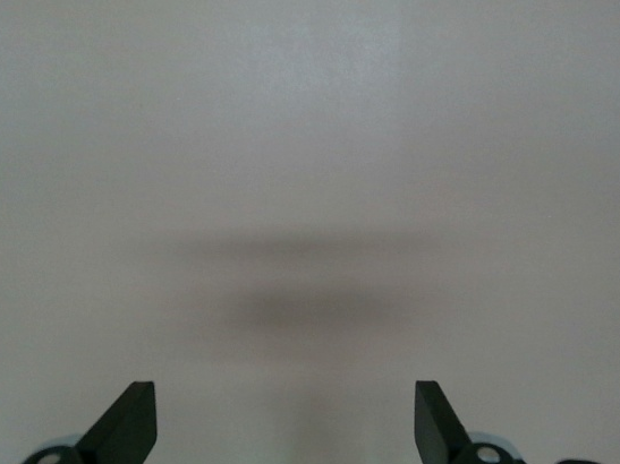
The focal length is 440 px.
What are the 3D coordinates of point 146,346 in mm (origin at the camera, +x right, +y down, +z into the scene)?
(-226, 159, 612)

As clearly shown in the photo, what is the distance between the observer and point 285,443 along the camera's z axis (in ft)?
2.108

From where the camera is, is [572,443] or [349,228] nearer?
[349,228]

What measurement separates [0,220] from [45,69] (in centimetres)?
20.6

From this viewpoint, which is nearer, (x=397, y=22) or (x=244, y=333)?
(x=397, y=22)

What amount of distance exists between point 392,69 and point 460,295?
12.04 inches

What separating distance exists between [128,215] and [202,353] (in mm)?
213

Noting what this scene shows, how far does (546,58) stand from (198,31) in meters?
0.418

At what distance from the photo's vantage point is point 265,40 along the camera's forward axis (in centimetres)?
51.9

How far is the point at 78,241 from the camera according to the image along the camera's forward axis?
0.580m

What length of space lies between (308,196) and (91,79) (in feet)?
0.994

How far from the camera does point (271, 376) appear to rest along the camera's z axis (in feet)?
2.029

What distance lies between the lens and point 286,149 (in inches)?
21.54

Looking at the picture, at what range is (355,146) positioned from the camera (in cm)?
54.4

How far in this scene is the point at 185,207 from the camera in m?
0.566

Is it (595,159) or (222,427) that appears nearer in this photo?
(595,159)

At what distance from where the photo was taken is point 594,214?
1.830 feet

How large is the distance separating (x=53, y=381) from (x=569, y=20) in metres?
0.825

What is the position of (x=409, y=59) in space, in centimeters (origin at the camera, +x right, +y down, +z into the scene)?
(12.0, -20.8, 52.0)

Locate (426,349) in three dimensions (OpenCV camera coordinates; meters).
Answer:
(0.160, 0.161, 0.604)

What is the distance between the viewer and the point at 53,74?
1.746 feet
